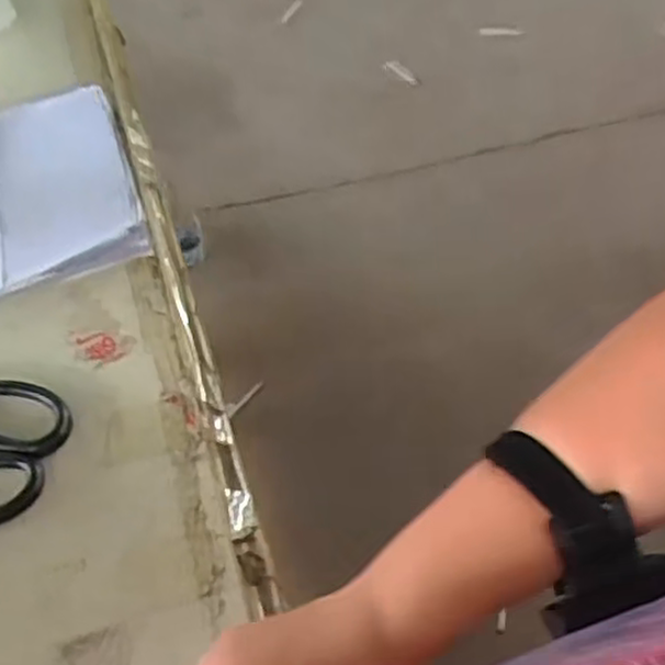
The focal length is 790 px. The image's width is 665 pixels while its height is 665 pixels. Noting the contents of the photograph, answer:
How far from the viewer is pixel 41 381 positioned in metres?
0.558

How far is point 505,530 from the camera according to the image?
1.072 feet

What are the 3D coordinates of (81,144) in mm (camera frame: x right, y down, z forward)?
(-197, -147, 718)

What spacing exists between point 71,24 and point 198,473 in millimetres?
576

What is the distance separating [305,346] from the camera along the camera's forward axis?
2117 mm

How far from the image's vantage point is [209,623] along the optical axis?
437 millimetres

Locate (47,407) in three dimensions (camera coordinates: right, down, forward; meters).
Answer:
(-0.178, 0.053, 0.542)

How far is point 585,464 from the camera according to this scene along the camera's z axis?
331mm

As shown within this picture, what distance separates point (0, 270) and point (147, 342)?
12.7cm

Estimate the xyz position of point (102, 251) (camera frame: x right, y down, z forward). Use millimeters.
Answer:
(-159, -53, 617)

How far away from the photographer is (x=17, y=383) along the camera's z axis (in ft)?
1.818

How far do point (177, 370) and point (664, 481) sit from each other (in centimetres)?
34.4

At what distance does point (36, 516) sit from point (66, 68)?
0.508 metres

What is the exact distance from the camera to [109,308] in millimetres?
610

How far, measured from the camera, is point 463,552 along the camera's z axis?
325 millimetres

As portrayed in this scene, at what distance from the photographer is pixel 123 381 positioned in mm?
562
